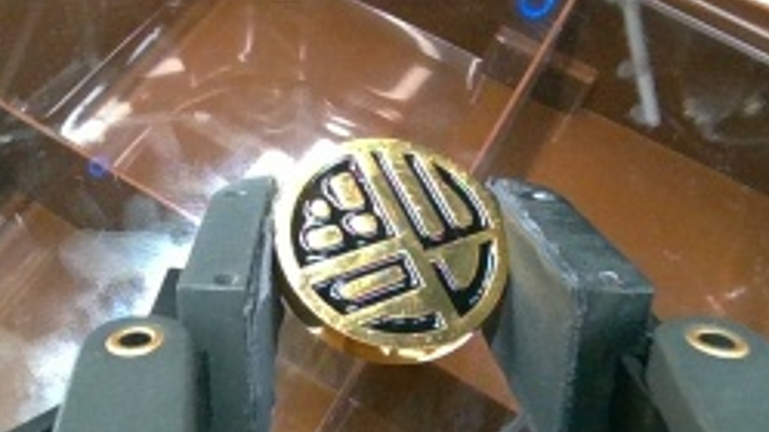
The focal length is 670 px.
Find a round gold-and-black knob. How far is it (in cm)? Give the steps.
Position in the image: (390, 251)
Opposite edges: (280, 261), (505, 240)
Size in the image = √((505 - 280)² + (261 - 240)²) = 226 px
Real size ≈ 3.2 cm
Depth = focal length × real size / size in the image = 670 × 3.2 / 226 = 9.5 cm
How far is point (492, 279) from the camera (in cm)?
9.1
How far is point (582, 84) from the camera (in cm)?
21.1
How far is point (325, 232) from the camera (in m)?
0.09
